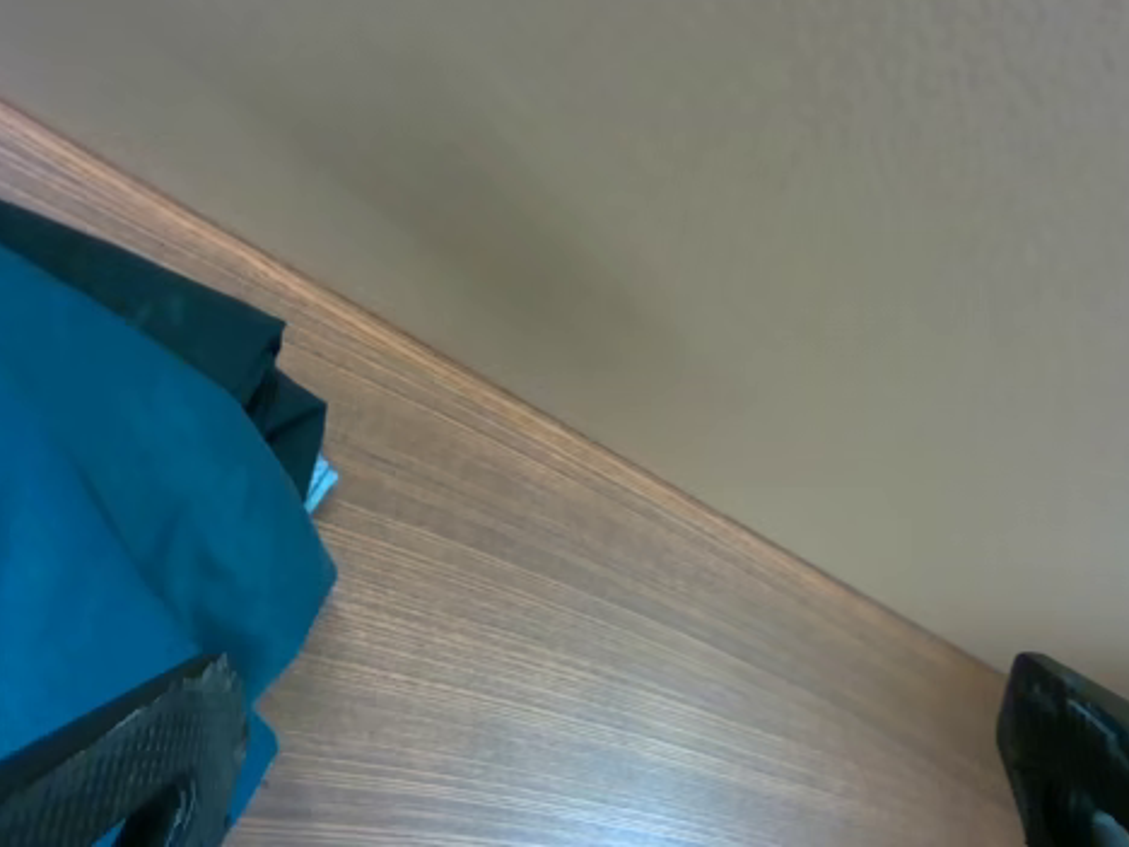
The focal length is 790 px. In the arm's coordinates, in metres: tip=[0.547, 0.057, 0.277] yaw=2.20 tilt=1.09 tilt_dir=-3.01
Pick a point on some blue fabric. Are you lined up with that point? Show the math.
Blue fabric: pixel (13, 621)
Spot straight below the gripper: (96, 746)
Offset right in the image ≈ -0.049 m
Offset up in the image ≈ 0.021 m
Image right, in the arm's axes = (cos(yaw), sin(yaw)) = (cos(2.20), sin(2.20)) = (-0.589, 0.808)
Image up, in the arm's axes = (-sin(yaw), cos(yaw)) = (-0.808, -0.589)
Move = offset right · image right + offset up · image up = -0.049 · (-0.589, 0.808) + 0.021 · (-0.808, -0.589) = (0.012, -0.052) m
Target = tip + move = (0.547, 0.057) + (0.012, -0.052) = (0.559, 0.005) m
Distance to move = √(0.012² + (-0.052)²) = 0.053 m
Lined up (within 0.02 m)? 0.053 ≥ 0.02, so no
